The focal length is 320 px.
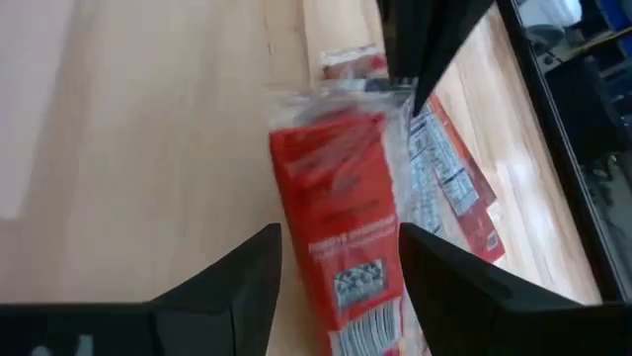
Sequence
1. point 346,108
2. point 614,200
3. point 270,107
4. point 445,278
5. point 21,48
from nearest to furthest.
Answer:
point 445,278, point 346,108, point 21,48, point 270,107, point 614,200

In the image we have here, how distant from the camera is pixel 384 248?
0.128 metres

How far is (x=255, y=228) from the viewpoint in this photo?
174 millimetres

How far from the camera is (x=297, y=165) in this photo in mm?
115

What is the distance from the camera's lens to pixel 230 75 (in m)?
0.199

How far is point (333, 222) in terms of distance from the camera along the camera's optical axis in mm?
121

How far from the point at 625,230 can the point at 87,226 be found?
10.674 feet

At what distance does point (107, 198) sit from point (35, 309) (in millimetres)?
123

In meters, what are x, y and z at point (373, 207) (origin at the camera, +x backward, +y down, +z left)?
(-0.123, 0.010, -0.023)

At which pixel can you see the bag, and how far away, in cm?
(336,199), 11.9 cm

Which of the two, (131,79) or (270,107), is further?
(270,107)

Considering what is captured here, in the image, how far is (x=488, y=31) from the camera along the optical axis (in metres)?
0.468

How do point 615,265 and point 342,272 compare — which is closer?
point 342,272

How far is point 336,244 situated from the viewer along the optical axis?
0.123 m

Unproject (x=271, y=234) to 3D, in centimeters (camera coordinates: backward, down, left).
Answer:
(-9.3, 1.6, 1.2)

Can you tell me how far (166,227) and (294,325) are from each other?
0.081 meters

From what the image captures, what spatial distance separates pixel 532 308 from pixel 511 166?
0.362 m

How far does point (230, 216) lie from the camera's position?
0.552 ft
